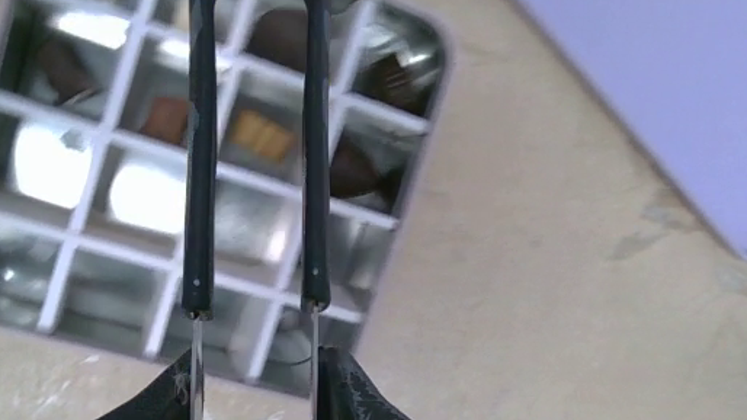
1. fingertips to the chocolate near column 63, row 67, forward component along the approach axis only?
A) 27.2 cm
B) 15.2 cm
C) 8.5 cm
B)
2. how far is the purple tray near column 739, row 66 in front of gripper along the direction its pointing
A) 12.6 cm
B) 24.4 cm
B)
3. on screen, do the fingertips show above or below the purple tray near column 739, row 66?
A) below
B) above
A)
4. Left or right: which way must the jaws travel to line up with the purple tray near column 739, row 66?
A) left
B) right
B)
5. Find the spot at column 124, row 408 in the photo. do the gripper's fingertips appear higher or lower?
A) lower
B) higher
B)
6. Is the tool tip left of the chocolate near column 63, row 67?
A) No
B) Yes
A)
